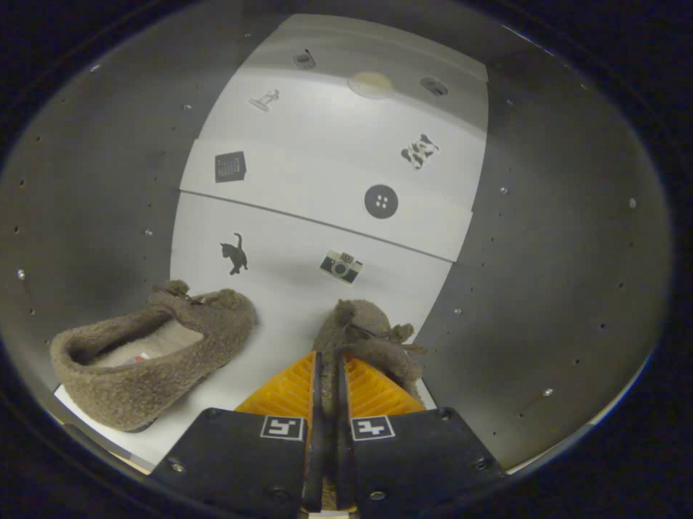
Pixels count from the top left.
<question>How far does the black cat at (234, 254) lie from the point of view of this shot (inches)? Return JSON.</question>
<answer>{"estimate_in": 9.8}</answer>
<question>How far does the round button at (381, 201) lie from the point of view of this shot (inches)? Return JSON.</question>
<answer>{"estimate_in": 10.1}</answer>
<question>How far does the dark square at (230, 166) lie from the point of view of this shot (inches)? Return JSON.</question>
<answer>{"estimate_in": 8.8}</answer>
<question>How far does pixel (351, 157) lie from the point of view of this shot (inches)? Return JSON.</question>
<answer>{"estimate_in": 9.5}</answer>
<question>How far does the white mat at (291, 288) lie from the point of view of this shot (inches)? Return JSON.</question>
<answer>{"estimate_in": 10.6}</answer>
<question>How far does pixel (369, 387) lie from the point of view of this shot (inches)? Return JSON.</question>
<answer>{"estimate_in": 4.0}</answer>
